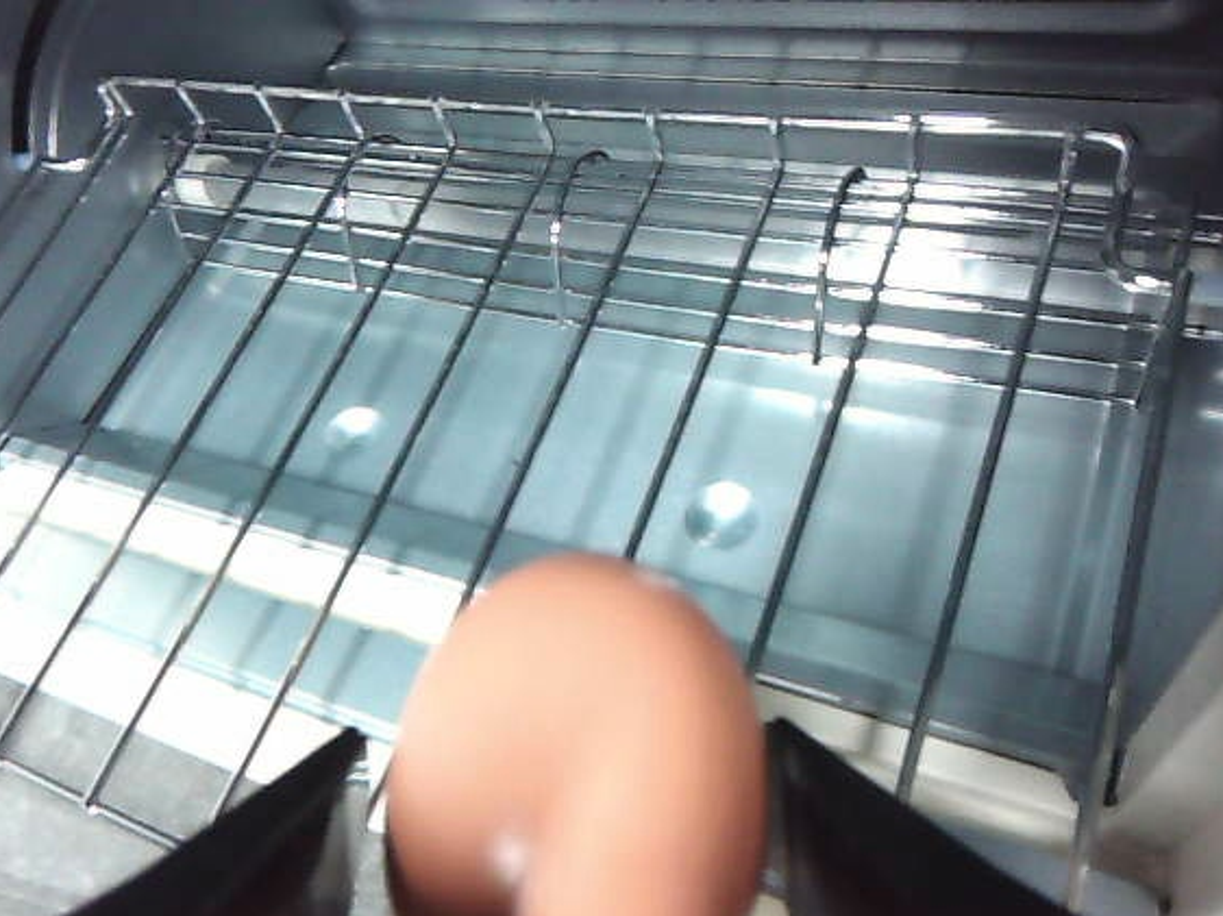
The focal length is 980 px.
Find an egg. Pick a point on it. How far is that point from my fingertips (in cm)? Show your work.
Where the fingertips would meet: pixel (571, 754), depth ≈ 12.3 cm
Egg: pixel (577, 777), depth ≈ 9.8 cm
Ahead = object depth - fingertip depth = 9.8 - 12.3 = -2.5 cm
Right of the fingertips ≈ 0.0 cm
Down from the fingertips ≈ -0.4 cm
Distance = sqrt(ahead^2 + right^2 + down^2) = sqrt((-2.5)^2 + 0.0^2 + (-0.4)^2) = 2.5 cm
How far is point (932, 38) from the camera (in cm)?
28.3
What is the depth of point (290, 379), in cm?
28.5
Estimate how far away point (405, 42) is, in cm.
35.1
